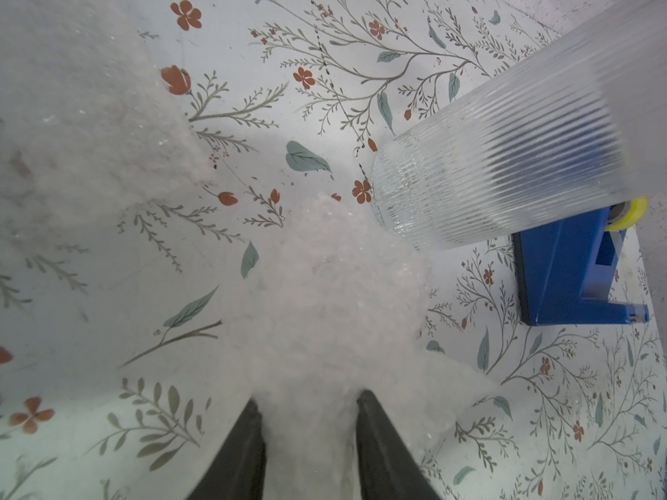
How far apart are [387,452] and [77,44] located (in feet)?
0.63

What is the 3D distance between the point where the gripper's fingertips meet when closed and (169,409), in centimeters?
7.4

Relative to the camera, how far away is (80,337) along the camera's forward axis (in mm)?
110

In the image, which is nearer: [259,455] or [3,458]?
[259,455]

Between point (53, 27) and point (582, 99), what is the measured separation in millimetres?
222

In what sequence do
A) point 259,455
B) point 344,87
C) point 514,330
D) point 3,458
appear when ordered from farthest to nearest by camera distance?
1. point 514,330
2. point 344,87
3. point 3,458
4. point 259,455

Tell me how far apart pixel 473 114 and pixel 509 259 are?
0.493 ft

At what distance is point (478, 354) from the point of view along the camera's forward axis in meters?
0.22

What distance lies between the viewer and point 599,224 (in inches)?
8.51

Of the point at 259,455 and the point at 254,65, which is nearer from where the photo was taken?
the point at 259,455

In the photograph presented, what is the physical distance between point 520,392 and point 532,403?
0.02 meters

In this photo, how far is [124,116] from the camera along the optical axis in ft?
0.41

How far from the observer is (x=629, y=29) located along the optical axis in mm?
102

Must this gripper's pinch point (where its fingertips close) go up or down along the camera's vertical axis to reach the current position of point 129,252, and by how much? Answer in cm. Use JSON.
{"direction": "up", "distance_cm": 4.9}

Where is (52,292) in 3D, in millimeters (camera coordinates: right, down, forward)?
(-113, 16, 107)

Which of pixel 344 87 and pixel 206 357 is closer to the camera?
pixel 206 357

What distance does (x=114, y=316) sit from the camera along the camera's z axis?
0.12 meters

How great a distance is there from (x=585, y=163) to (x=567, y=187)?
0.01 meters

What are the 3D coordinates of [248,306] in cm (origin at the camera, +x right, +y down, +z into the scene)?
(-4.4, 2.7, 14.1)

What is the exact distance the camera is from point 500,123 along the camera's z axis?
0.13 metres

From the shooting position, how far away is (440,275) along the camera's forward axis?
0.21 metres

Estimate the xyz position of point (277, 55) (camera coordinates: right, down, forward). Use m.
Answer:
(-0.034, -0.110, 0.166)

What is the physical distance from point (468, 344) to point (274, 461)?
0.561 feet

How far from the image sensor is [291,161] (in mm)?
163

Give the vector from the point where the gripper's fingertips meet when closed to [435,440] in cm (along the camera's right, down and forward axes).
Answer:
(6.9, 6.6, 8.9)

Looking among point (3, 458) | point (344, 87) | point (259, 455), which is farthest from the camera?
point (344, 87)

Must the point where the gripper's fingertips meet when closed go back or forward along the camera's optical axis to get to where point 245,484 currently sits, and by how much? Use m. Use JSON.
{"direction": "back", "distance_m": 0.031}
